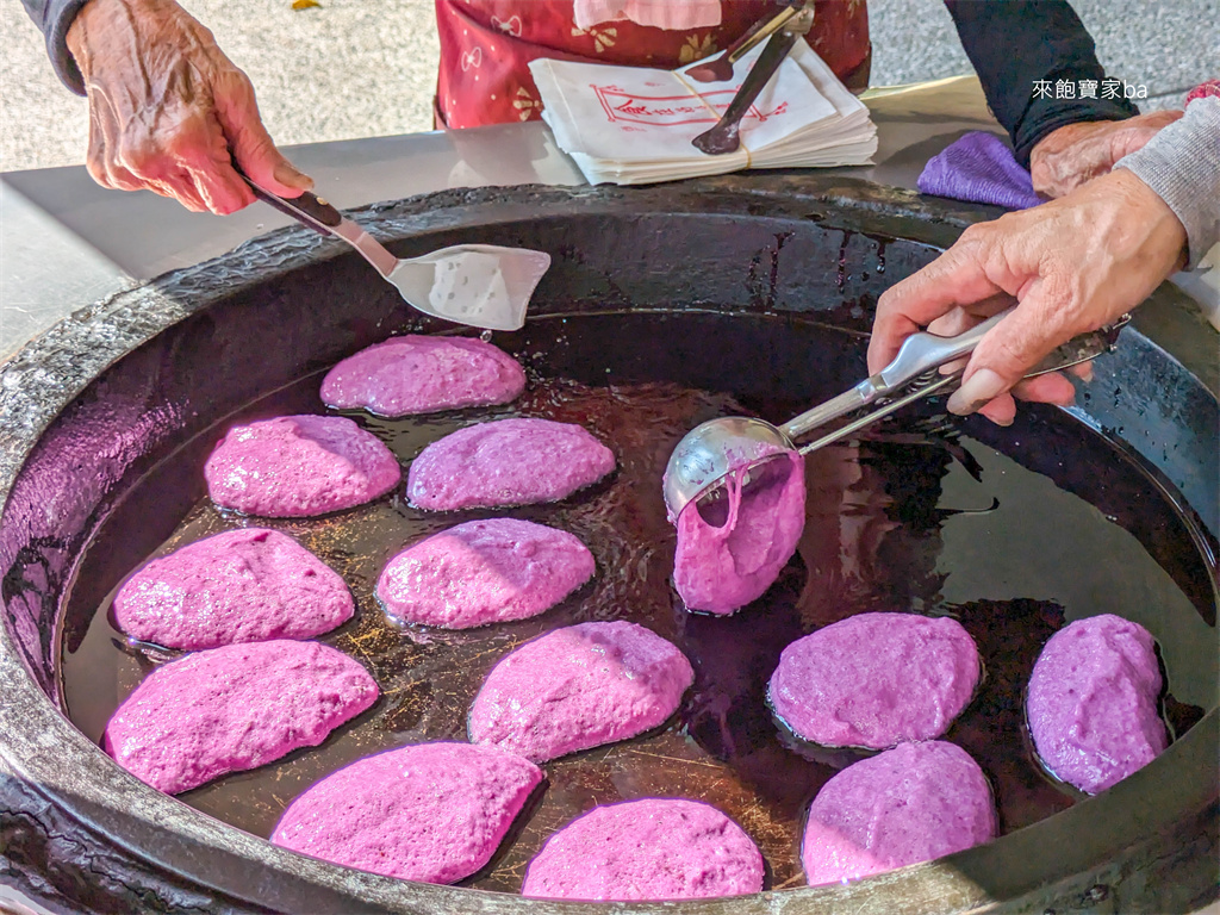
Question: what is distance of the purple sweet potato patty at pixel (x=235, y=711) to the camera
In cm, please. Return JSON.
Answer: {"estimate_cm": 66.1}

